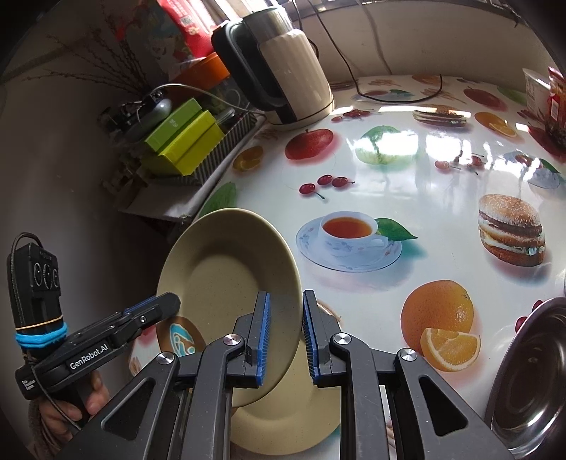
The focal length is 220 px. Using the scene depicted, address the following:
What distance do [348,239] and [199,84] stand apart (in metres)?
0.503

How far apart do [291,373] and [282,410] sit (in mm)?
36

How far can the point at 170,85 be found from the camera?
35.8cm

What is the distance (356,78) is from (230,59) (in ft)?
1.161

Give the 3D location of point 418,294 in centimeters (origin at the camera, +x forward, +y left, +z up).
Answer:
(14.7, -11.0, -4.3)

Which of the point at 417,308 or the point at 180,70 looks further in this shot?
the point at 180,70

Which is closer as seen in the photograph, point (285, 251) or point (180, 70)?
point (285, 251)

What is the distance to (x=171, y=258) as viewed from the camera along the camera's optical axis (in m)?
0.177

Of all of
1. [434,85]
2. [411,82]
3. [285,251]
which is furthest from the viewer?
[411,82]

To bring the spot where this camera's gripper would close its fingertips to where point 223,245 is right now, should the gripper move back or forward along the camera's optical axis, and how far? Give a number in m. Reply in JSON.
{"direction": "forward", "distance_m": 0.030}

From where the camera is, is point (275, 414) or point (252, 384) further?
point (275, 414)

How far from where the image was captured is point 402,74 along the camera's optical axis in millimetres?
349

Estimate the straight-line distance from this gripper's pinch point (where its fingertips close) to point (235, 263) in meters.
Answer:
0.045

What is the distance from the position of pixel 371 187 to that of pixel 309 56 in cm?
26.1

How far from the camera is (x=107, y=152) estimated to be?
0.668 meters

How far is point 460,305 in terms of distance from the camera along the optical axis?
0.406 ft

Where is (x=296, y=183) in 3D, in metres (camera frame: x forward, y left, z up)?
(0.280, -0.018, 0.076)

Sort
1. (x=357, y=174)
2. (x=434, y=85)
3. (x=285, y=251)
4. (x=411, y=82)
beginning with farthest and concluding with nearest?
1. (x=411, y=82)
2. (x=434, y=85)
3. (x=357, y=174)
4. (x=285, y=251)

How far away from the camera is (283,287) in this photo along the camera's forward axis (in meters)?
0.118

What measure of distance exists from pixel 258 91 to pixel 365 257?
0.266 meters

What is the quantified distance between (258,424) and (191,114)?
1.782ft

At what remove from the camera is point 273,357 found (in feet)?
0.343

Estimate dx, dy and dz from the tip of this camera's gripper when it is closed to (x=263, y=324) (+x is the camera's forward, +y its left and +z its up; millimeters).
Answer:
(-37, 10, -1)

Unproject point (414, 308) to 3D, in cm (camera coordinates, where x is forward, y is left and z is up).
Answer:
(14.3, -10.5, -5.4)

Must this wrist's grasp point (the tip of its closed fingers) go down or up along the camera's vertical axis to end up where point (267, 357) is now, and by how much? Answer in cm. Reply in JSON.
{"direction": "down", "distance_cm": 2.7}

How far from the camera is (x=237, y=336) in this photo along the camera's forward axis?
8.2 cm

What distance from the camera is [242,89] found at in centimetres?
25.6
